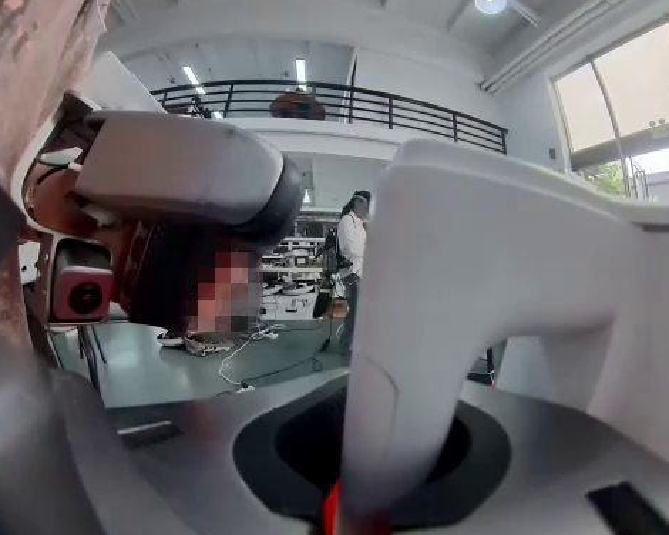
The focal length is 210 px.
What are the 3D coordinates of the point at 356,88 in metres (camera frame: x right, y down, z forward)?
(0.208, -2.622, 2.585)

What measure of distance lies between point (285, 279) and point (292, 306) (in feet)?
1.213

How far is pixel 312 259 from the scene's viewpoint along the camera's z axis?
2.904 m

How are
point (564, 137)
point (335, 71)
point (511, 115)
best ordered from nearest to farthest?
1. point (564, 137)
2. point (511, 115)
3. point (335, 71)

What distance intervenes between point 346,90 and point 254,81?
1.389 meters

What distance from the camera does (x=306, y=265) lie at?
287.8 centimetres

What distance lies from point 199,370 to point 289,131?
2714 millimetres

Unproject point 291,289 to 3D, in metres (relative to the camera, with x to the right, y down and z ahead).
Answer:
(-0.570, 0.289, 2.860)

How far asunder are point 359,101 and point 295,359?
343.5 cm

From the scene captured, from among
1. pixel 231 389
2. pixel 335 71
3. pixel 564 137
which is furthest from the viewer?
pixel 335 71

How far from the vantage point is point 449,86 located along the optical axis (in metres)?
2.675

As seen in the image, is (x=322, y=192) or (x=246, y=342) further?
(x=322, y=192)

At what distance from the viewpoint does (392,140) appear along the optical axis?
252.7 centimetres

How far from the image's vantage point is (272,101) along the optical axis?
2.694 meters

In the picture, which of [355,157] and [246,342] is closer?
[246,342]

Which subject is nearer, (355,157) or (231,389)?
(231,389)

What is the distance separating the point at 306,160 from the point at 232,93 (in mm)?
1497

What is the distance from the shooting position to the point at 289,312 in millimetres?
2747

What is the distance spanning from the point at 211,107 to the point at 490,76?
494.0 centimetres

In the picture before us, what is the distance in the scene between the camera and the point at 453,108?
2.711m

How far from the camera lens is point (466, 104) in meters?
2.693

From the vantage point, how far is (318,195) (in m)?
5.028

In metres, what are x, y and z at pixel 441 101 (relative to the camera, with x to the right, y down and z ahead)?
(1.679, -2.809, 2.710)
